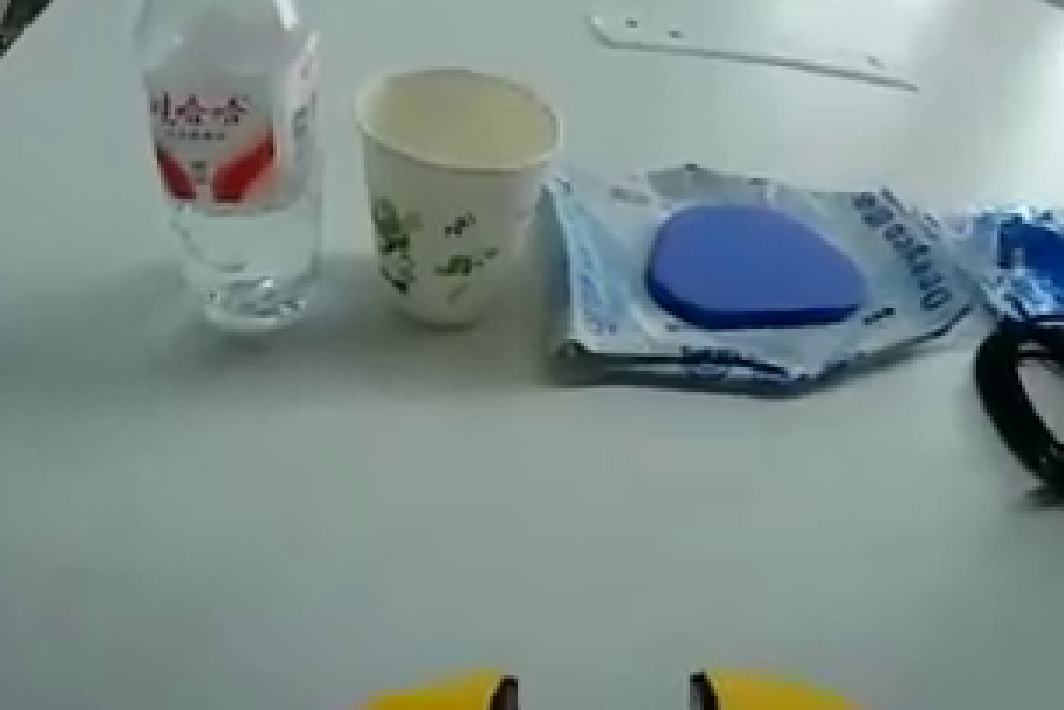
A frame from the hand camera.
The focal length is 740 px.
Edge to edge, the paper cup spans 2.3 inches.
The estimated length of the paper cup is 3.8 inches.
